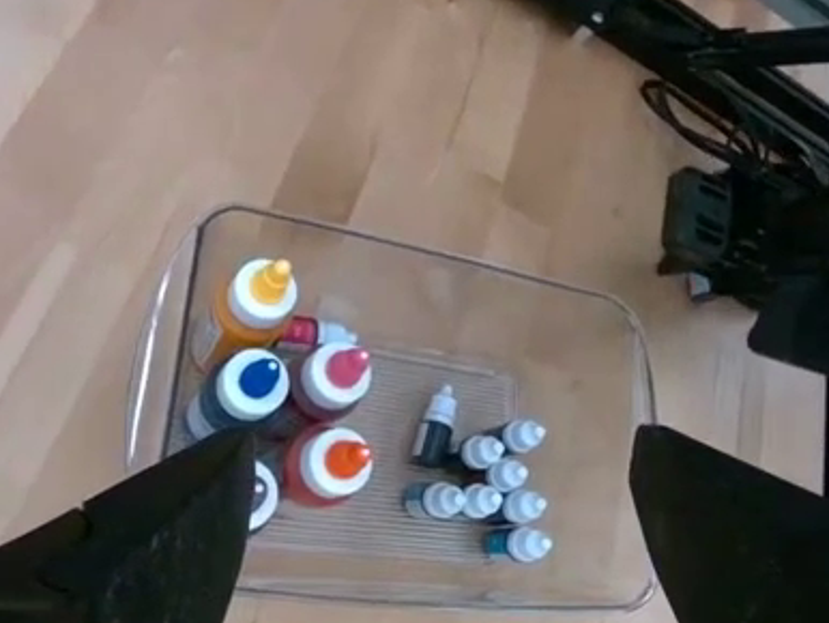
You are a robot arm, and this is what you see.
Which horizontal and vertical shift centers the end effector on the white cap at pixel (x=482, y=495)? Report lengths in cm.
4.7 to the right / 15.8 down

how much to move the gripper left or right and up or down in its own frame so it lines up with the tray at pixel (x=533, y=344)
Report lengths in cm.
9.6 to the right / 11.6 down

